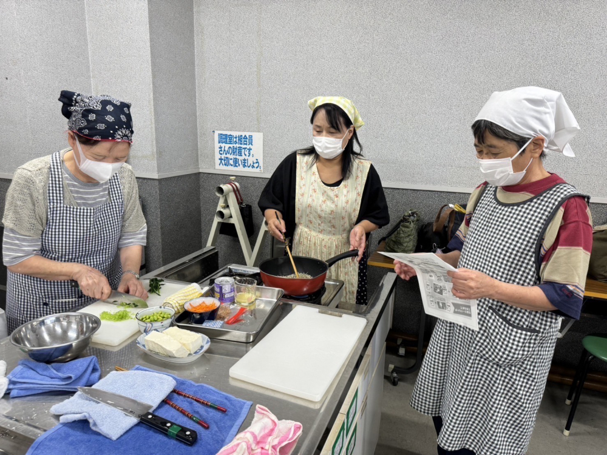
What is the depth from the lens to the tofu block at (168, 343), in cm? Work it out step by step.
Edges: (144, 337), (189, 353)
Physical span parallel to the image plane ≈ 12.4 cm
Span in the image = √((189 - 144)² + (353 - 337)²) = 48 px
Focal length ≈ 390 px
Depth = focal length · physical span / span in the image = 390 · 12.4 / 48 = 100.8 cm
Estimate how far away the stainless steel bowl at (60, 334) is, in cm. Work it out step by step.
Edges: (9, 337), (100, 324)
Physical span parallel to the image plane ≈ 25.5 cm
Span in the image = √((100 - 9)² + (337 - 324)²) = 92 px
Depth = focal length · physical span / span in the image = 390 · 25.5 / 92 = 108.1 cm
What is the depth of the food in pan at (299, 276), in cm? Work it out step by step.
Edges: (282, 276), (312, 277)
Physical span parallel to the image plane ≈ 12.1 cm
Span in the image = √((312 - 282)² + (277 - 276)²) = 30 px
Depth = focal length · physical span / span in the image = 390 · 12.1 / 30 = 157.3 cm
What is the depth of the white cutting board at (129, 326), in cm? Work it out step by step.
Edges: (100, 325), (187, 285)
Physical span parallel to the image plane ≈ 29.1 cm
Span in the image = √((187 - 100)² + (325 - 285)²) = 96 px
Depth = focal length · physical span / span in the image = 390 · 29.1 / 96 = 118.2 cm
